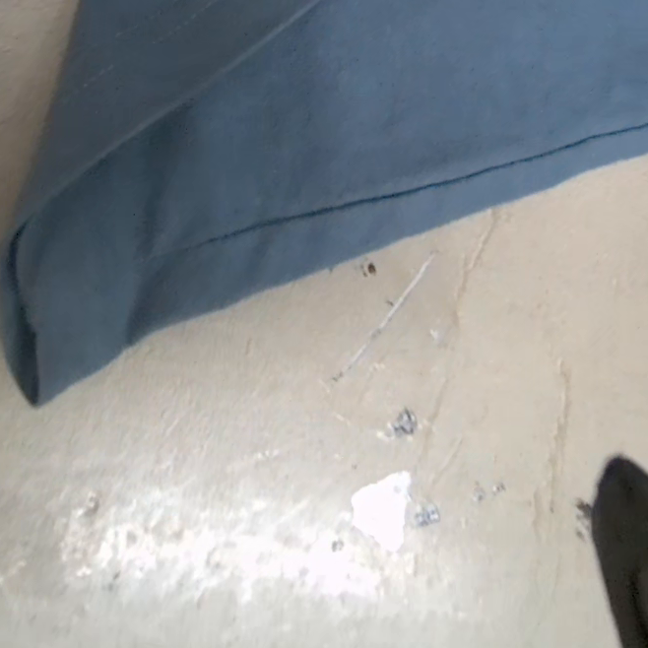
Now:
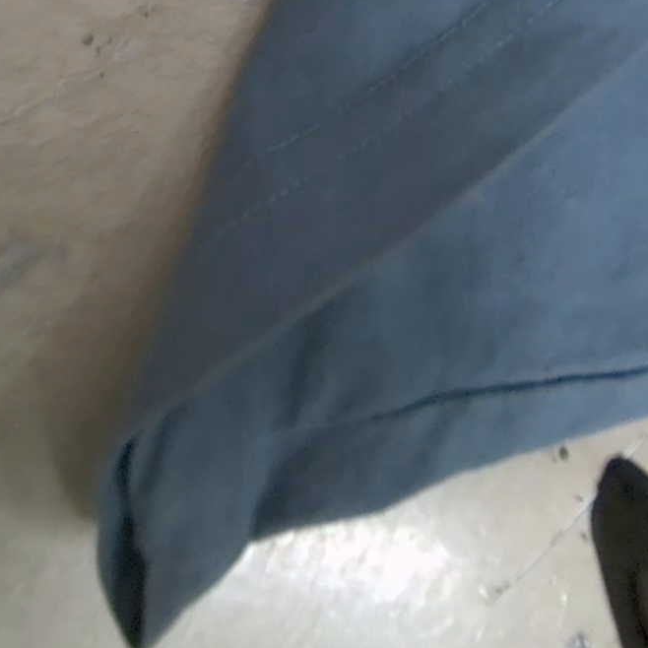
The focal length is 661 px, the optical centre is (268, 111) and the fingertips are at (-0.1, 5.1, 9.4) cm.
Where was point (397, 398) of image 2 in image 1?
[227, 226]
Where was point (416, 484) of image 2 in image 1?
[248, 287]
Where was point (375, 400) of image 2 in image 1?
[209, 228]
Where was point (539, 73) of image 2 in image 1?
out of view
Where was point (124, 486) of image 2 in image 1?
[14, 279]
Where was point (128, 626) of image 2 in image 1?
[27, 386]
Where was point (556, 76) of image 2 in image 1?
out of view
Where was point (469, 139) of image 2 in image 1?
[244, 22]
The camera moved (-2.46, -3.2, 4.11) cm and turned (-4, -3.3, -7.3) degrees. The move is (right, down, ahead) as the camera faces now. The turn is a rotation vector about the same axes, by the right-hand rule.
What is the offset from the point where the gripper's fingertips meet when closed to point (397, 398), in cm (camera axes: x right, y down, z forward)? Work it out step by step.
Match in image 1: (227, 226)
Lens distortion: small
Corrected for the turn = (227, 226) rotated by (4, 3.3, 7.3) degrees = (254, 175)
Parallax in y = 175 − 398 = -223 px
Pixels from centre = 175 − 111 = 64 px
Depth = (focal length × move down − pixels from centre × move ahead) ÷ parallax = (661 × (-3.2) − 64 × 4.11) ÷ (-223) = (-2115.2 − 263.04) ÷ (-223) = -2378.24 ÷ (-223) = 10.7 cm
Right of the camera ≈ 2.1 cm
Down from the camera ≈ 4.4 cm
From the fingertips = (right, down, depth) − fingertips = (2.1, 4.4, 10.7) − (-0.1, 5.1, 9.4) = (2.2, -0.7, 1.3) cm
Would the fingertips close on that exact spot? maybe
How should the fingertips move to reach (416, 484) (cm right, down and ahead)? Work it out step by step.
Match in image 1: (248, 287)
Lens distortion: small
Corrected for the turn = (248, 287) rotated by (4, 3.3, 7.3) degrees = (267, 237)
Parallax in y = 237 − 484 = -247 px
Pixels from centre = 237 − 111 = 126 px
Depth = (focal length × move down − pixels from centre × move ahead) ÷ parallax = (661 × (-3.2) − 126 × 4.11) ÷ (-247) = (-2115.2 − 517.86) ÷ (-247) = -2633.06 ÷ (-247) = 10.7 cm
Right of the camera ≈ 2.4 cm
Down from the camera ≈ 5.7 cm
From the fingertips = (right, down, depth) − fingertips = (2.4, 5.7, 10.7) − (-0.1, 5.1, 9.4) = (2.5, 0.6, 1.3) cm
Would the fingertips close on that exact spot? maybe
